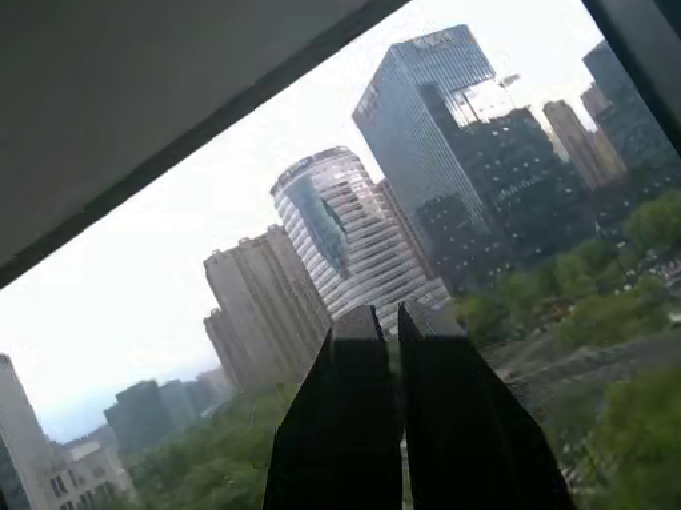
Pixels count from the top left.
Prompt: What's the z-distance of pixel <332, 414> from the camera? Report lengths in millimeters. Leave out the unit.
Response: 68

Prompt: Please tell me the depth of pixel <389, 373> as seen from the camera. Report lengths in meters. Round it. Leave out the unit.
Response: 0.08

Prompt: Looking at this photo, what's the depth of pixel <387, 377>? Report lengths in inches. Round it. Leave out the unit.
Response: 3

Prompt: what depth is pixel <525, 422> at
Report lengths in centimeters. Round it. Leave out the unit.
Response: 7

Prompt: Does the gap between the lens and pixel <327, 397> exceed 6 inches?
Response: no

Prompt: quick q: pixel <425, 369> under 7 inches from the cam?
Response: yes

